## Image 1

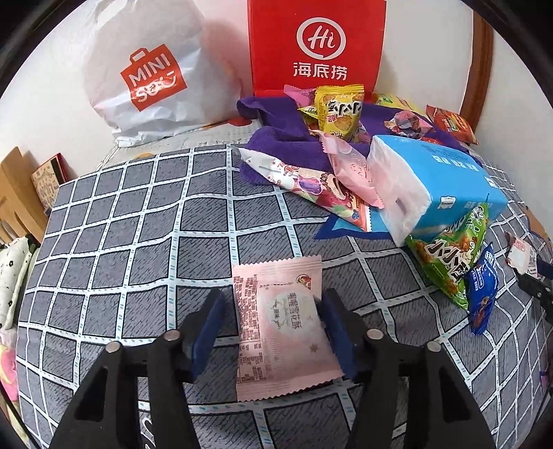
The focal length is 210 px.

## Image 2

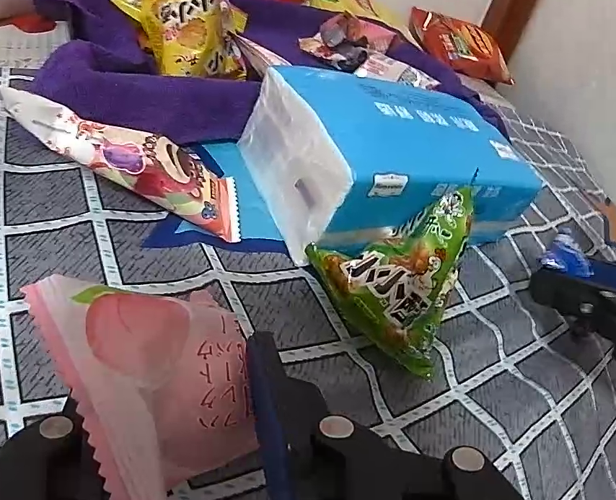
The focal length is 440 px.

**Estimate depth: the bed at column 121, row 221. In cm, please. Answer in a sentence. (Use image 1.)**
Seen from the camera, the bed at column 121, row 221 lies at a depth of 16 centimeters.

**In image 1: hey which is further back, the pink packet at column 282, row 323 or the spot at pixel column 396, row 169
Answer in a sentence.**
Comparing the spot at pixel column 396, row 169 and the pink packet at column 282, row 323, the more distant object is the spot at pixel column 396, row 169.

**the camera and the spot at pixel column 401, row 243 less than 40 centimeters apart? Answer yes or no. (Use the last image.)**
yes

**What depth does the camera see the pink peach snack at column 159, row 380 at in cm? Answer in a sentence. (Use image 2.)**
The z-distance from the camera to the pink peach snack at column 159, row 380 is 8 centimeters.

